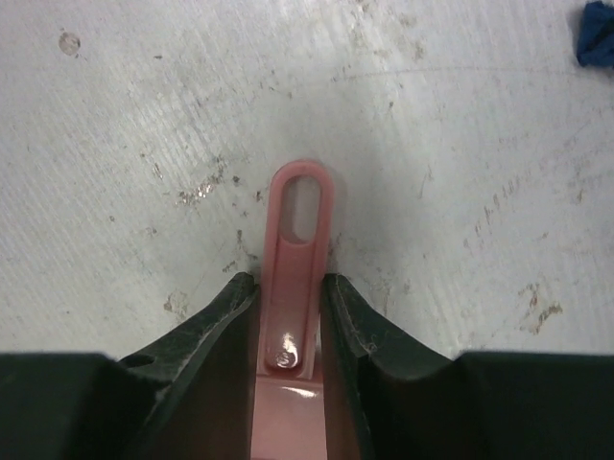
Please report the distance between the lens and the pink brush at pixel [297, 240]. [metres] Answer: Approximately 0.148 m
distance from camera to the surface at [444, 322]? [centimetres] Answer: Approximately 15.9 cm
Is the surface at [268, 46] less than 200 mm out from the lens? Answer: Yes
